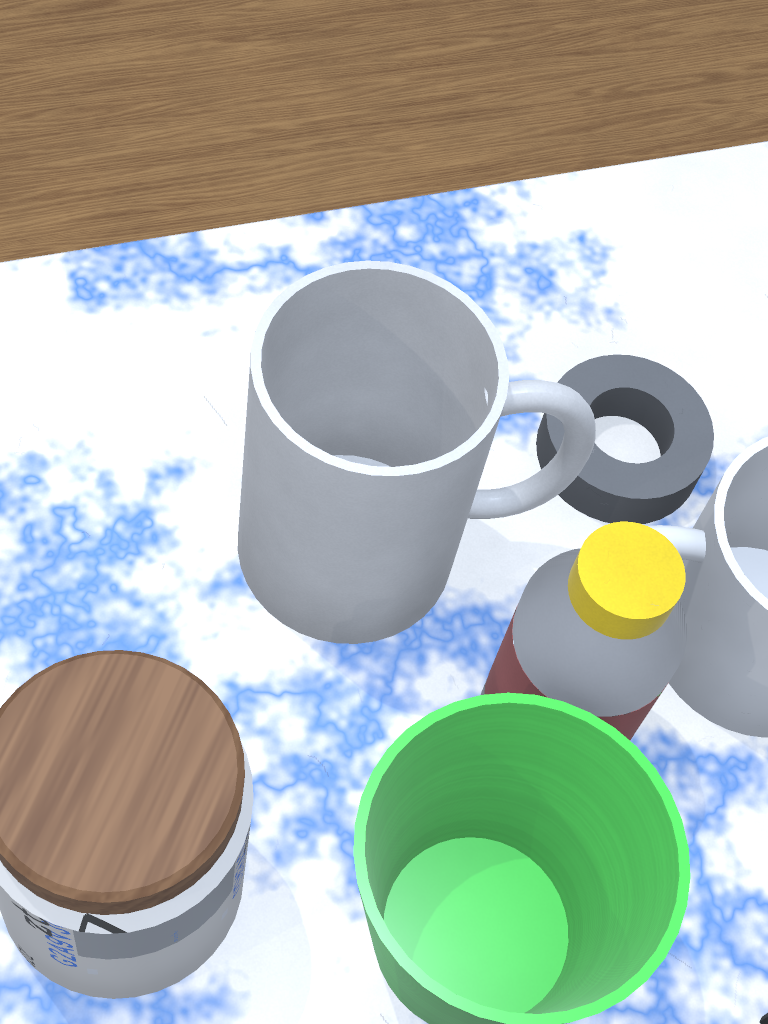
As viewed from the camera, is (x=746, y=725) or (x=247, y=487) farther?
(x=746, y=725)

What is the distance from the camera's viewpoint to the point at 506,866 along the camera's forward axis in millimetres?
505

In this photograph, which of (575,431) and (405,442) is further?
(405,442)

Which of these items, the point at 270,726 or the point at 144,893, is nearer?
the point at 144,893

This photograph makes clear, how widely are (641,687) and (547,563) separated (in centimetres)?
4.6

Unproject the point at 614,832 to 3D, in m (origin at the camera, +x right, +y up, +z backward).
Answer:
(0.066, -0.092, -0.465)

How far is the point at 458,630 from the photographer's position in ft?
1.797

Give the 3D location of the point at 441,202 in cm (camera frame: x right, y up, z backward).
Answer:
(2.3, 12.3, -63.9)

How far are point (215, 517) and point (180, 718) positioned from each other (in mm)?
151

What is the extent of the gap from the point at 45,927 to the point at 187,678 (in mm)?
73

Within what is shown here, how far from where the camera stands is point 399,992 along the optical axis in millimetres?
466

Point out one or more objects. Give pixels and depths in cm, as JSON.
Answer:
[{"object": "cup", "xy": [518, 863], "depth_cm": 50.6}, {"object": "bottle", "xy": [599, 627], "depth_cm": 44.2}]

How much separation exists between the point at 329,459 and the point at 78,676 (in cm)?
9.0

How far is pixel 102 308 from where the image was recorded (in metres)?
0.596

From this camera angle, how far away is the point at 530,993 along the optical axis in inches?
19.14

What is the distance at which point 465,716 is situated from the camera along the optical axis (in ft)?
1.471

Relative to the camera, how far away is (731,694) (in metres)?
0.521

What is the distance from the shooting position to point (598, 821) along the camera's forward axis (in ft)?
1.542
